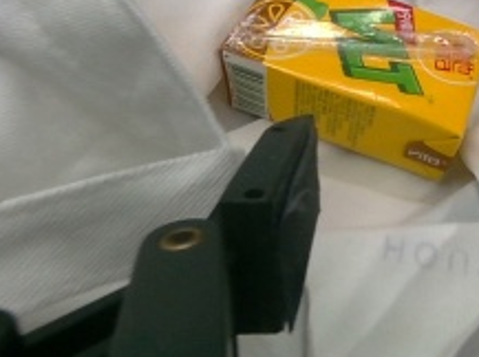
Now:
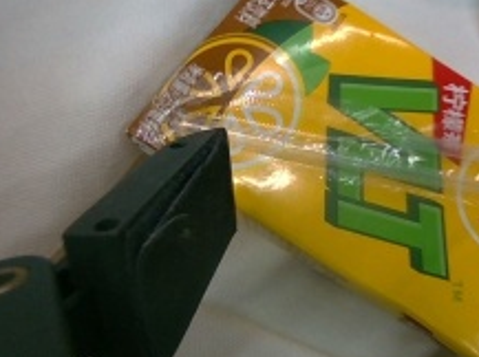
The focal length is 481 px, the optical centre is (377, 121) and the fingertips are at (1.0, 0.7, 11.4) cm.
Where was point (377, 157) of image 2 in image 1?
[366, 45]
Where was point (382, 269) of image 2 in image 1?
[383, 94]
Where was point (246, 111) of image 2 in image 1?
[286, 30]
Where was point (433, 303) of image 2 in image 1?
[417, 106]
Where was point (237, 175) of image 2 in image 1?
[289, 60]
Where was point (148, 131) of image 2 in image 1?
[232, 46]
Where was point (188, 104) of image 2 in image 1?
[252, 30]
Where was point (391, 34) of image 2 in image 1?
out of view
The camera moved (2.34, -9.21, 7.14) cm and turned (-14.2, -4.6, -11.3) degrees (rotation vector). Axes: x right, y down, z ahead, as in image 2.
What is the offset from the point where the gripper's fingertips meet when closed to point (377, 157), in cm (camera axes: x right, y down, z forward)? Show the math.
In image 1: (366, 45)
Lens distortion: small
Without the rotation = (366, 45) rotated by (14.2, 4.6, 11.3) degrees = (434, -81)
Parallax in y = -81 - 157 = -238 px
Pixels from centre = -81 - 121 = -202 px
Depth = (focal length × move down - pixels from centre × move ahead) / parallax = (481 × (-9.21) - (-202) × 7.14) / (-238) = (-4430.01 - (-1442.28)) / (-238) = -2987.73 / (-238) = 12.6 cm
Right of the camera = (x - centre x) × depth / focal length = (377 - 377) × 12.6 / 481 = 0.0 cm
Down from the camera = (y - centre y) × depth / focal length = (157 - 121) × 12.6 / 481 = 0.9 cm
From the fingertips = (right, down, depth) - fingertips = (0.0, 0.9, 12.6) - (1.0, 0.7, 11.4) = (-1.0, 0.2, 1.2) cm
Is that point where the fingertips would close? maybe
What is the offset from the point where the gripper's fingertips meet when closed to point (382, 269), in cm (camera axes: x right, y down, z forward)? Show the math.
In image 1: (383, 94)
Lens distortion: small
Without the rotation = (383, 94) rotated by (14.2, 4.6, 11.3) degrees = (440, -24)
Parallax in y = -24 - 269 = -293 px
Pixels from centre = -24 - 121 = -145 px
Depth = (focal length × move down - pixels from centre × move ahead) / parallax = (481 × (-9.21) - (-145) × 7.14) / (-293) = (-4430.01 - (-1035.3)) / (-293) = -3394.71 / (-293) = 11.6 cm
Right of the camera = (x - centre x) × depth / focal length = (382 - 377) × 11.6 / 481 = 0.1 cm
Down from the camera = (y - centre y) × depth / focal length = (269 - 121) × 11.6 / 481 = 3.6 cm
From the fingertips = (right, down, depth) - fingertips = (0.1, 3.6, 11.6) - (1.0, 0.7, 11.4) = (-0.9, 2.9, 0.2) cm
Is that point where the fingertips would close? no
